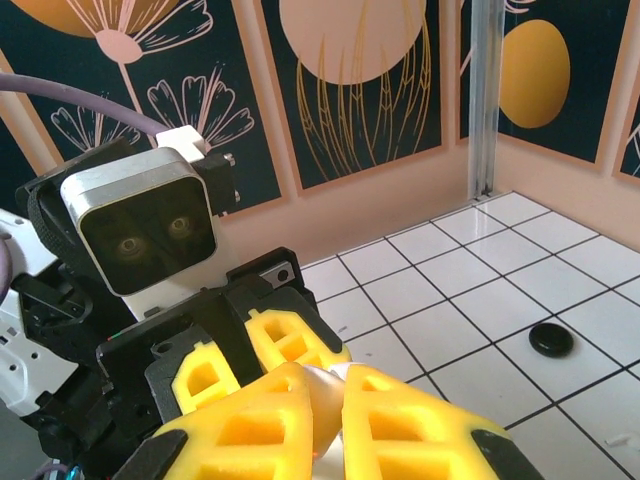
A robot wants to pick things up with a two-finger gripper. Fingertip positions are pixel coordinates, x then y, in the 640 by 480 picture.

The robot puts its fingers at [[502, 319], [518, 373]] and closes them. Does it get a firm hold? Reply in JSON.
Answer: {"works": false, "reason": "misses"}

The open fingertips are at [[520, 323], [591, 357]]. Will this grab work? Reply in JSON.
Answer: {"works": true}

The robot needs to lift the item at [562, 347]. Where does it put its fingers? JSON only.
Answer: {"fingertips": [[520, 335], [582, 351]]}

